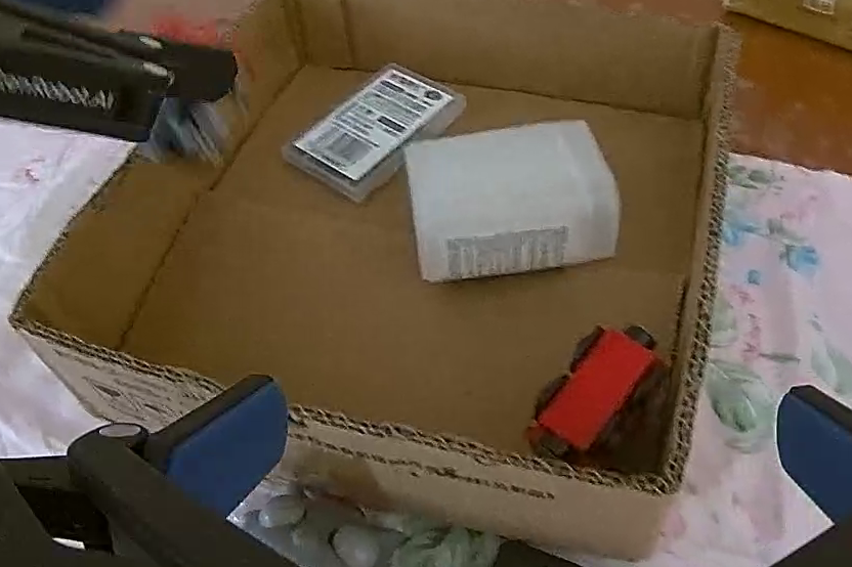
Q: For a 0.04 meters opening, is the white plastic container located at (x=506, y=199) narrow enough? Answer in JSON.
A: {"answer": false}
